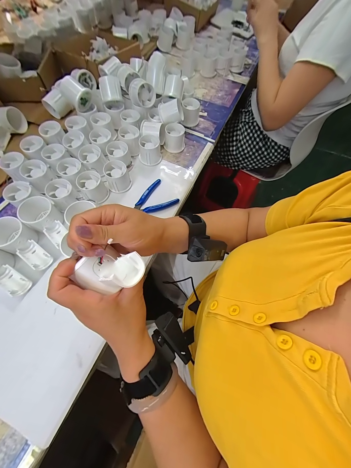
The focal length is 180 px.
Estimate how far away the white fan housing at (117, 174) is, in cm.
41.7
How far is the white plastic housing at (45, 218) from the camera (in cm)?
36.4
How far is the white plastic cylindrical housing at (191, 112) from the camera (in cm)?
51.9
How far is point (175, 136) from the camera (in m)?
0.45
